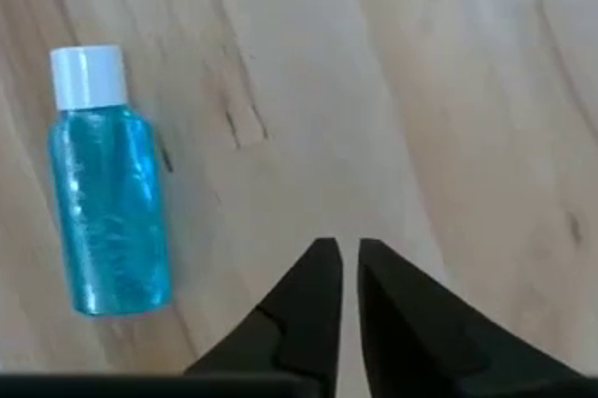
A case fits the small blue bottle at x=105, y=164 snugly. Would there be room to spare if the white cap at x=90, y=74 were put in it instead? Yes.
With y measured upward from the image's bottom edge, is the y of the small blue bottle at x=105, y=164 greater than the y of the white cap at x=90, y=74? No.
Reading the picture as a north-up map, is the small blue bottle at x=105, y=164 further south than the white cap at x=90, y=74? Yes.
